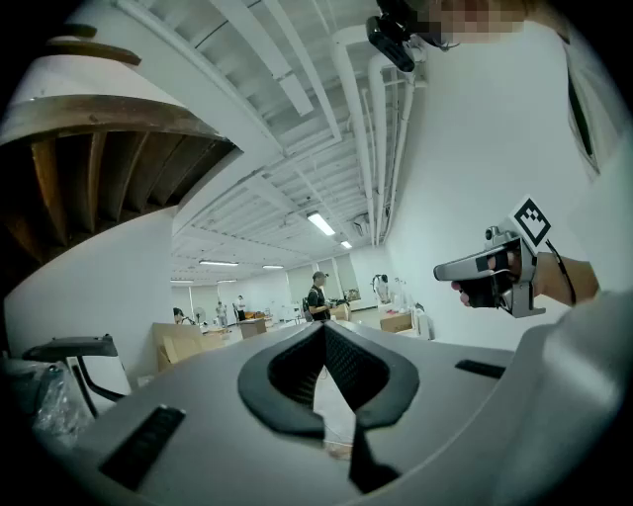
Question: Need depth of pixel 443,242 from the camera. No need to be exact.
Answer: 1.2 m

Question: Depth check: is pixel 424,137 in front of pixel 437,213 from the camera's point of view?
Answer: yes

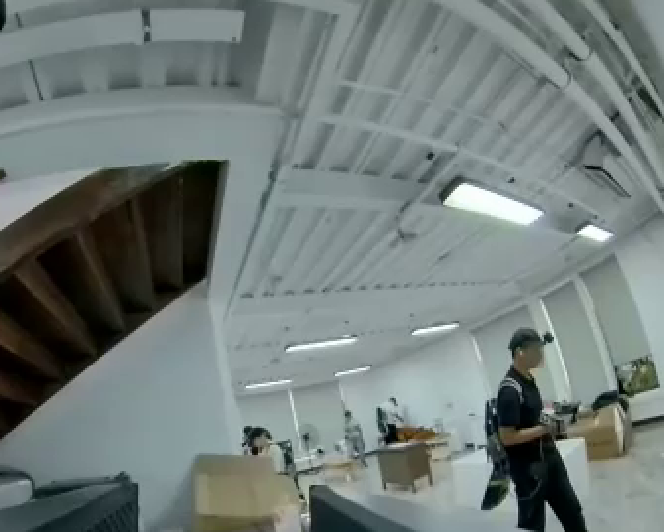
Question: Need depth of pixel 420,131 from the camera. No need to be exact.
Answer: 1.8 m

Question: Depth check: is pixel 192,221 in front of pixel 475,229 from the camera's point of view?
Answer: yes

